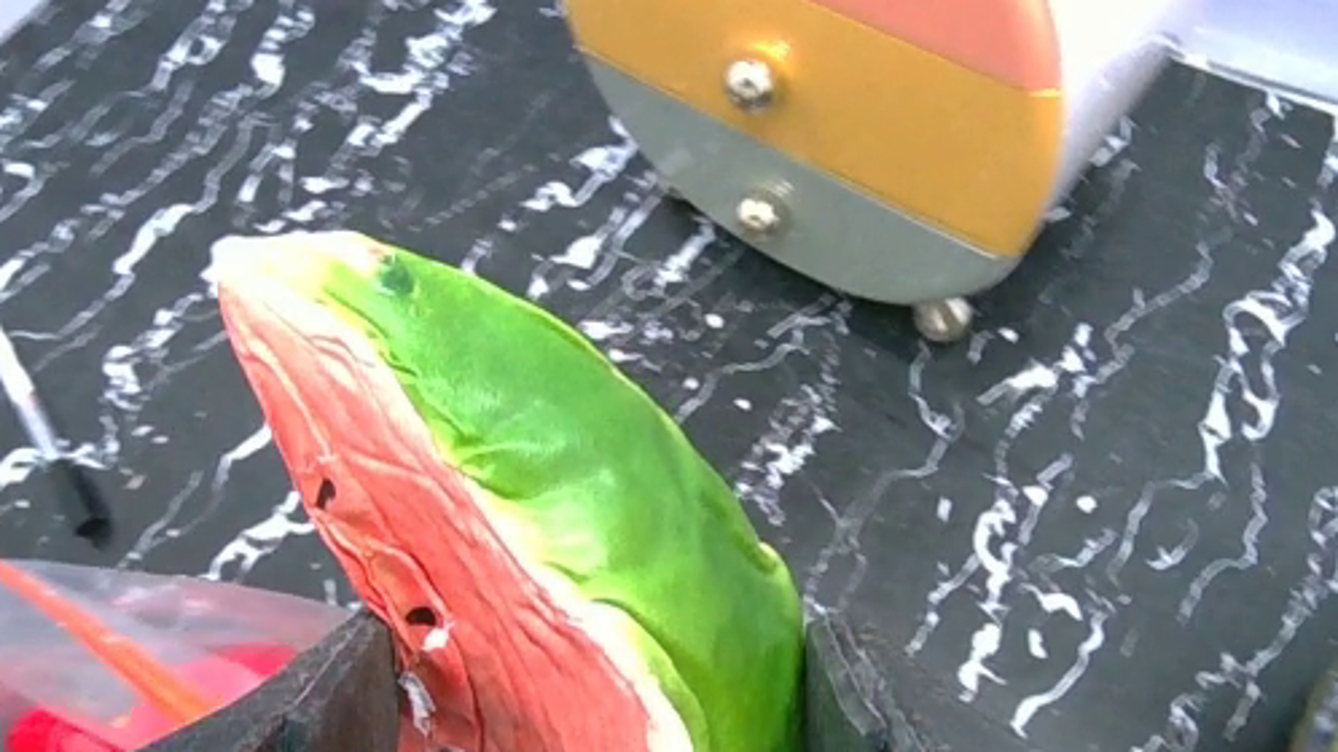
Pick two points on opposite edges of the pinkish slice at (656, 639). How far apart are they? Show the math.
Physical size ≈ 4.9 cm
Edge pixels: (402, 704), (798, 604)
Size in pixels = √((798 − 402)² + (704 − 604)²) = 408 px
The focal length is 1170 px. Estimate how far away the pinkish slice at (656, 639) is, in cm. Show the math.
Depth = focal length × physical size ÷ size in pixels = 1170 × 4.9 ÷ 408 = 14.1 cm
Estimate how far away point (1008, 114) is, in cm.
38.1
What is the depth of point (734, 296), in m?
0.560
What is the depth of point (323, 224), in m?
0.612
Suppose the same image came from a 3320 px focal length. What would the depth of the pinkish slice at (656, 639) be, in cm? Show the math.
Depth = focal length × physical size ÷ size in pixels = 3320 × 4.9 ÷ 408 = 39.9 cm
